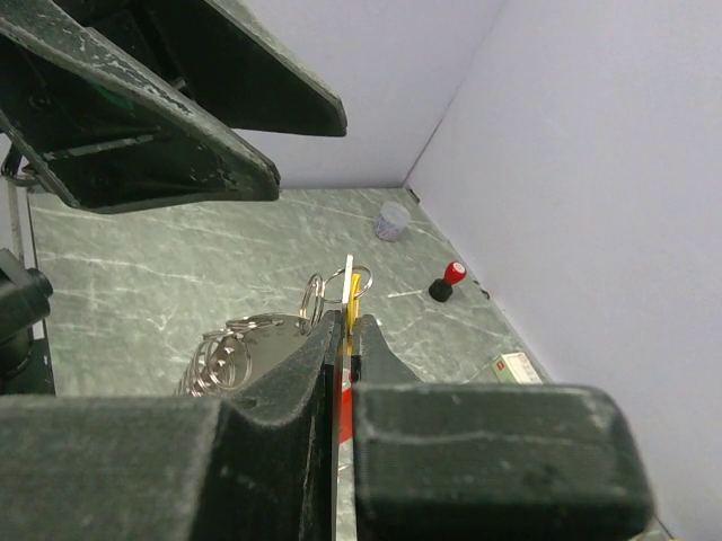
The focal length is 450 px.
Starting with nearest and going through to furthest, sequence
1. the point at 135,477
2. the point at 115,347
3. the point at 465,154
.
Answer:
1. the point at 135,477
2. the point at 115,347
3. the point at 465,154

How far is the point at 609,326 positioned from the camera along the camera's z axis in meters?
0.716

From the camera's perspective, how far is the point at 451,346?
2.439 ft

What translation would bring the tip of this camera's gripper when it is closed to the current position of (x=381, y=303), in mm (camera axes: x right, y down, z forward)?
(24, 44, 596)

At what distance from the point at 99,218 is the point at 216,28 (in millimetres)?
587

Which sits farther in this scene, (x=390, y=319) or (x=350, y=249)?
(x=350, y=249)

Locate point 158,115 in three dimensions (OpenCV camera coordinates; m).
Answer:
(-0.062, -0.045, 0.129)

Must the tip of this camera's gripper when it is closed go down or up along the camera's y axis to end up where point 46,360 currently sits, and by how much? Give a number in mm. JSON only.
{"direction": "down", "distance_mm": 84}

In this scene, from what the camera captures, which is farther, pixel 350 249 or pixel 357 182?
pixel 357 182

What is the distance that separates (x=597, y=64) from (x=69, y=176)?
74.9cm

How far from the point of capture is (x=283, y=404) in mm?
73

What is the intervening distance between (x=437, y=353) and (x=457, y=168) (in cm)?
40.9

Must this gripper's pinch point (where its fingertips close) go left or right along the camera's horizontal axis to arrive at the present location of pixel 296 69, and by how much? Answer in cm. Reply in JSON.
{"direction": "left", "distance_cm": 2.2}

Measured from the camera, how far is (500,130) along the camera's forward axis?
0.829m

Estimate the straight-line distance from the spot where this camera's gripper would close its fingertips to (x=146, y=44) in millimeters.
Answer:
132

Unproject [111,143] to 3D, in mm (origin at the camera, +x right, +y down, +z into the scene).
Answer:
(-85, -41, 145)

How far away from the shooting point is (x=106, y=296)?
55.7 cm

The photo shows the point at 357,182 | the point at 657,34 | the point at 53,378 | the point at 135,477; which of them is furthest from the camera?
the point at 357,182

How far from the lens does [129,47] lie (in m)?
0.163

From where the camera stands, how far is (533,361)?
2.674ft

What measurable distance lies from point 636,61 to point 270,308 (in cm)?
64.0

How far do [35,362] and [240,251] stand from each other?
0.303 metres

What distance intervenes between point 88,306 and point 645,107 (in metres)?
0.799

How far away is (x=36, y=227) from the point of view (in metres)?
0.583

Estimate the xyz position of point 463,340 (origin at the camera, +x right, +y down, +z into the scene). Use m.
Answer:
(0.161, 0.127, 0.763)

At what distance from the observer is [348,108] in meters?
0.800

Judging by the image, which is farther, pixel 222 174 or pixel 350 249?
pixel 350 249
